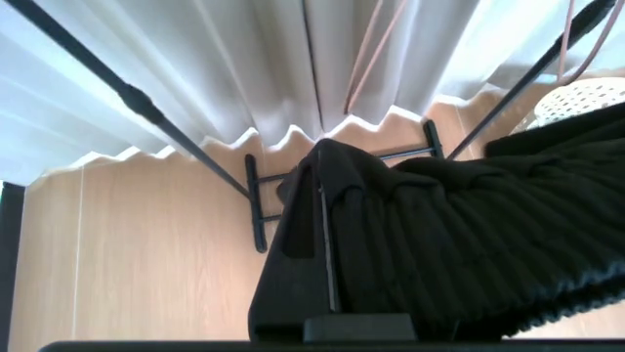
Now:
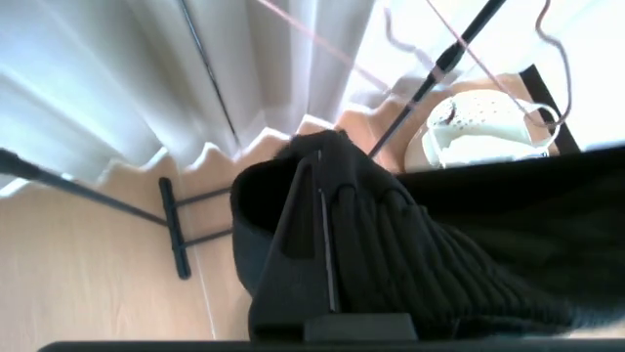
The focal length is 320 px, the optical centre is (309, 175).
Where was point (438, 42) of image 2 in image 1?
[554, 24]
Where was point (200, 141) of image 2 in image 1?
[286, 124]
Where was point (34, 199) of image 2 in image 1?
[142, 166]
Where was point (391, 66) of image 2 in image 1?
[491, 54]
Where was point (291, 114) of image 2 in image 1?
[378, 104]
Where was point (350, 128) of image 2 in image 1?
[438, 120]
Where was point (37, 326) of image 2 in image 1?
[137, 274]
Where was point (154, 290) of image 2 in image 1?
[233, 259]
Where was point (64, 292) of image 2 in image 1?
[159, 249]
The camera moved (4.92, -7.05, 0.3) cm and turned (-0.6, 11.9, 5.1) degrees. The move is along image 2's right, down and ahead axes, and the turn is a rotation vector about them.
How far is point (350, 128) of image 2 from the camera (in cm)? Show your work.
In image 1: (438, 120)
Lens distortion: small
Without the rotation = (438, 120) rotated by (0.6, -11.9, -5.1) degrees = (361, 112)
Parallax in y = 112 - 128 = -16 px
Pixels from centre = 112 - 175 = -63 px
Depth = (focal length * move down - pixels from centre * move ahead) / parallax = (320 * (-7.05) - (-63) * 0.3) / (-16) = (-2256 - (-18.9)) / (-16) = -2237.1 / (-16) = 139.8 cm
